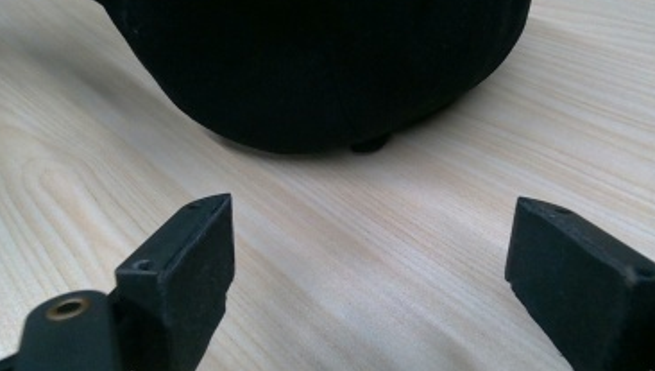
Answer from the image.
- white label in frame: No
- pixel of the cap: x=328, y=54
- the spot at pixel x=315, y=147 depth: 164 millimeters
